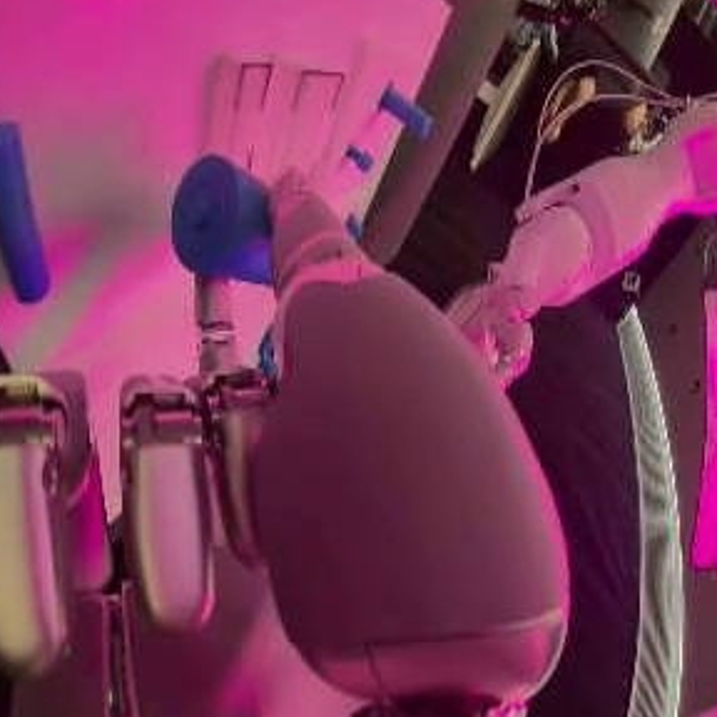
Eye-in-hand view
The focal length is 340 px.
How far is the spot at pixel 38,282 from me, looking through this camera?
76 millimeters.
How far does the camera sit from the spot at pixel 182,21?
85 millimeters.
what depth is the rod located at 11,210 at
56 millimeters.
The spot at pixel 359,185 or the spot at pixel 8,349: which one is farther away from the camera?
The spot at pixel 359,185.
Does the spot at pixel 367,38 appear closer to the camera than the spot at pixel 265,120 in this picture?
No.
